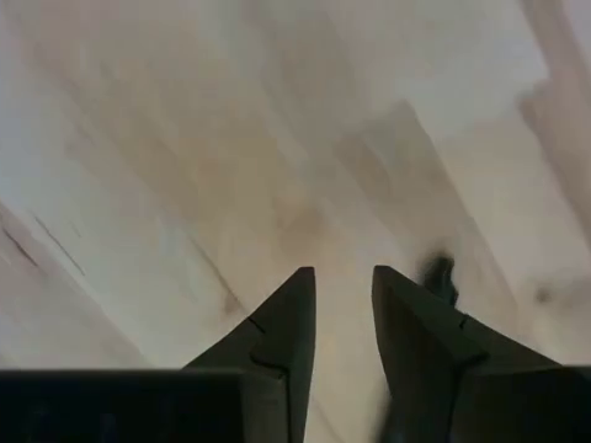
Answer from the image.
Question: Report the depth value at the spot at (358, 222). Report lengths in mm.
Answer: I'd estimate 140mm.

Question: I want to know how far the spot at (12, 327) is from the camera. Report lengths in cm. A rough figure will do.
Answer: Close to 16cm.

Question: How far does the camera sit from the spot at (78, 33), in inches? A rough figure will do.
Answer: It's 5in away.

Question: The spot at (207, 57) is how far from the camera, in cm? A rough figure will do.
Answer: Around 13cm.

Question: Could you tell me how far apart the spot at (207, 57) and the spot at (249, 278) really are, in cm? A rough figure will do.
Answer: 8cm

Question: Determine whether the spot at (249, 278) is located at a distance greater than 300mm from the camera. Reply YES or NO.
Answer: NO.

